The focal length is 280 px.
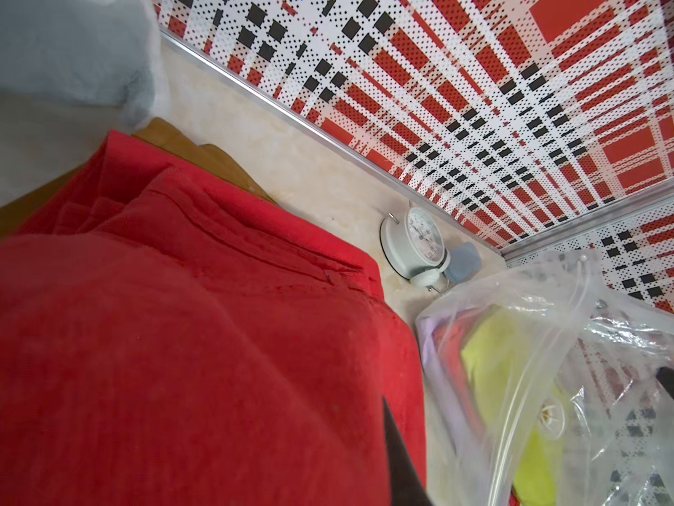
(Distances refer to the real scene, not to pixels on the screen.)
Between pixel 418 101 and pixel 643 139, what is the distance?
0.470 metres

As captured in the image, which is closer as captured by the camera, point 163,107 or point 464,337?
point 163,107

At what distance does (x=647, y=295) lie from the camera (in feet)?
2.084

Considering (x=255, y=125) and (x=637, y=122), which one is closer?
(x=255, y=125)

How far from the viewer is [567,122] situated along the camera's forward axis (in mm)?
519

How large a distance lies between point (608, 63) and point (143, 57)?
2.040ft

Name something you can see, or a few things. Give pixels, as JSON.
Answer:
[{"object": "red trousers", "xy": [199, 329]}]

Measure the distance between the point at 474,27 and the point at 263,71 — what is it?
1.036ft

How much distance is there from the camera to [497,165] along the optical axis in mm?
619

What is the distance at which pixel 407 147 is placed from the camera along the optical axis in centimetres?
58.2

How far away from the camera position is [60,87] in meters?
0.220

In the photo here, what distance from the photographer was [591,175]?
63.2 cm

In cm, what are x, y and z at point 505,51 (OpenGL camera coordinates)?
(25.3, 28.3, -41.5)

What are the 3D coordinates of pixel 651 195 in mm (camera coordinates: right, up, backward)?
(753, 129, -654)

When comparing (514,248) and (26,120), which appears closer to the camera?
(26,120)

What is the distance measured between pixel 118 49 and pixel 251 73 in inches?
10.28

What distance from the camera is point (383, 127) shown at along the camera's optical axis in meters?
0.542

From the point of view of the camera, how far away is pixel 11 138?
0.228m
